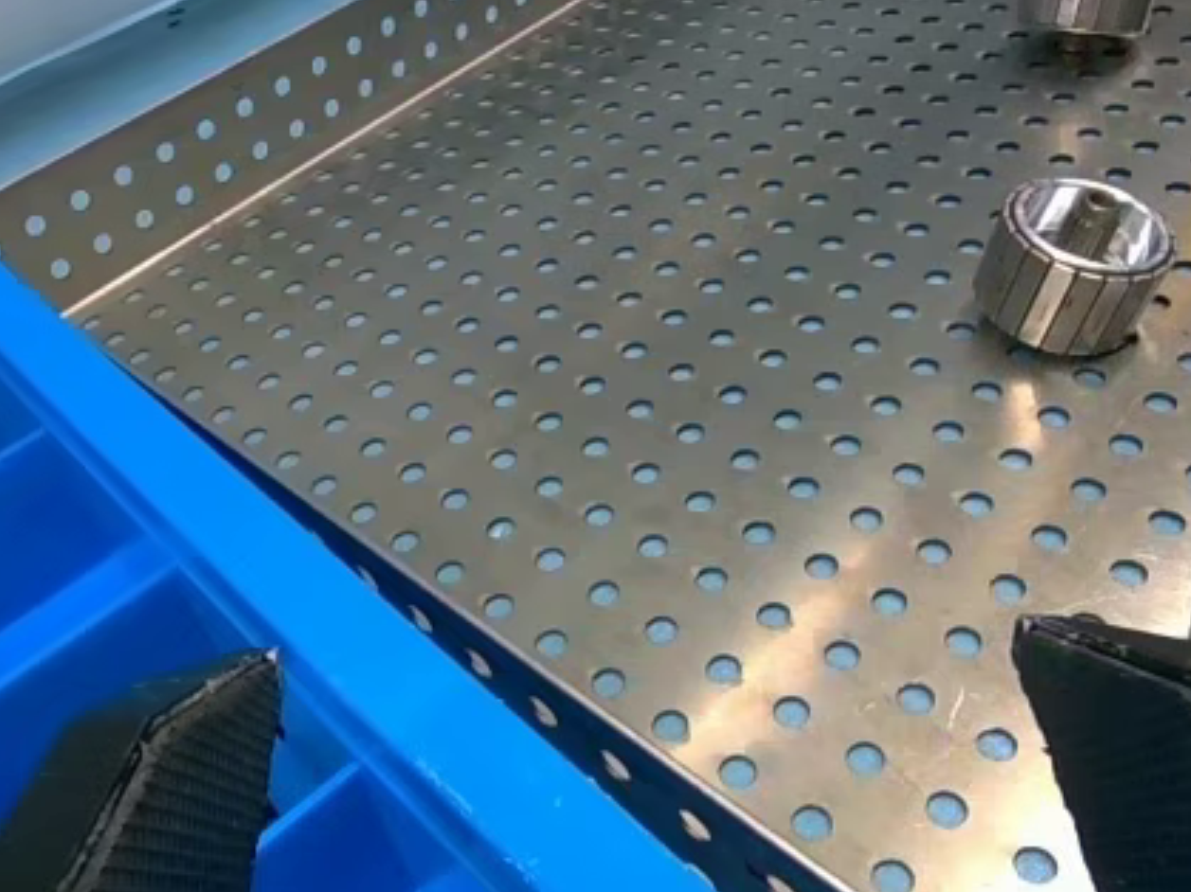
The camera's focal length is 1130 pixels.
- estimated depth of the metal roller @ (1073, 268): 11.1in
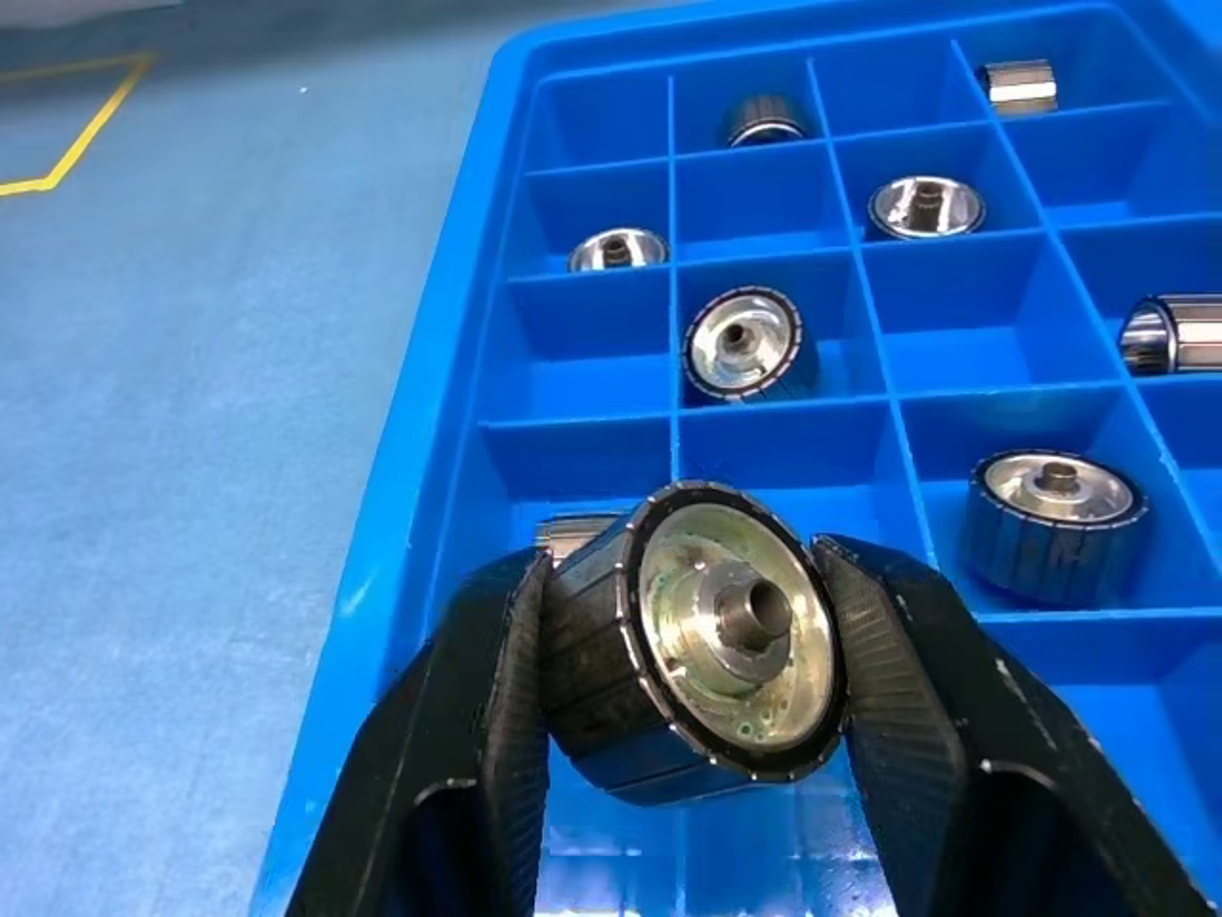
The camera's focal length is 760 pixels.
- estimated depth of the metal roller @ (694, 673): 3.3in
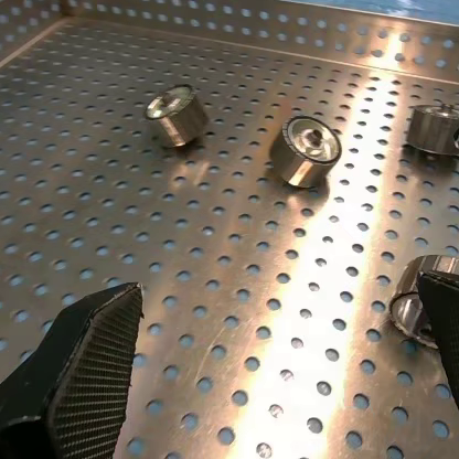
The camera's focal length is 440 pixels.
- estimated depth of the metal roller @ (306, 151): 10.3in
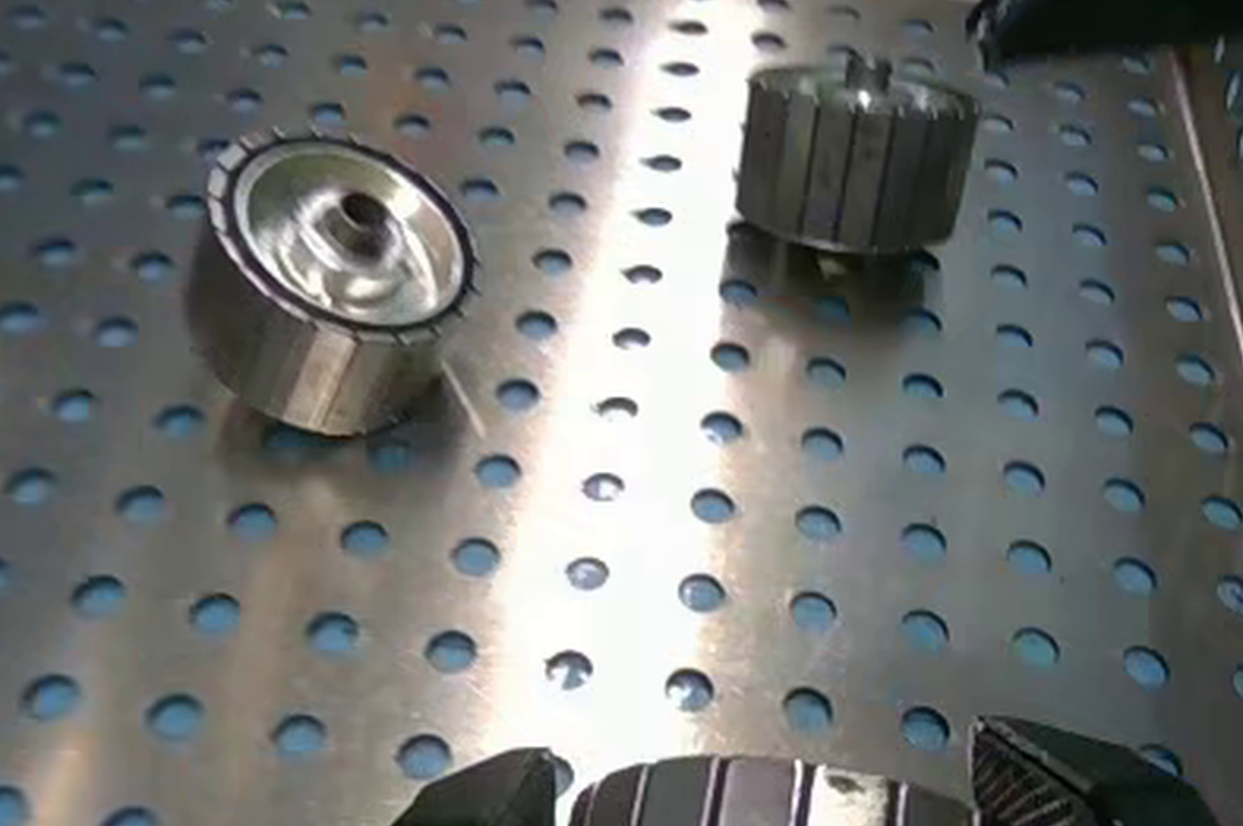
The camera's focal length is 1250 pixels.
- estimated depth of the metal roller @ (856, 149): 8.2in
